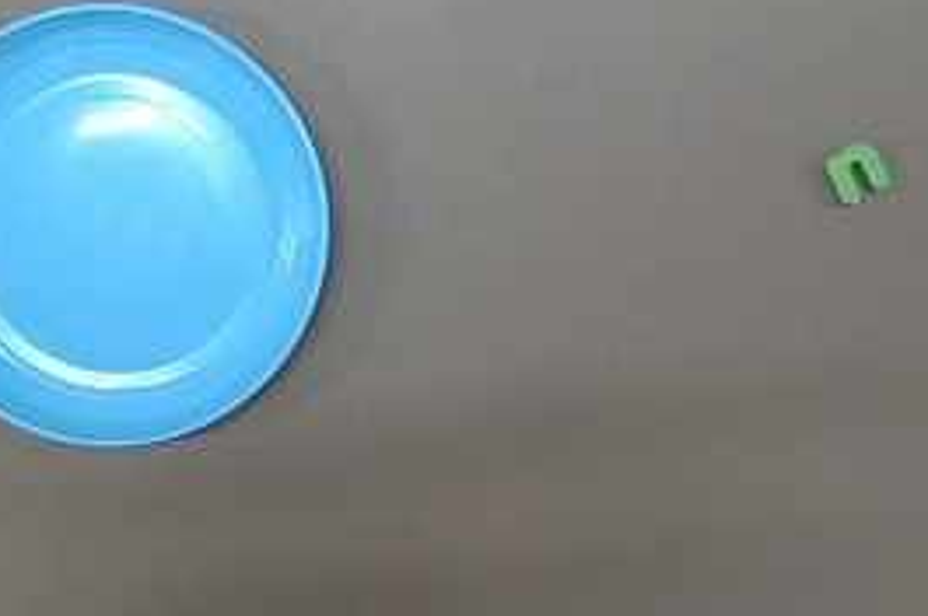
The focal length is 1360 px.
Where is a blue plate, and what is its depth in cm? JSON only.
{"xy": [103, 183], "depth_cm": 62.0}
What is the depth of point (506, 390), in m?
0.62
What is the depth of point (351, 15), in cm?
61.8
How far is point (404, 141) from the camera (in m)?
0.62
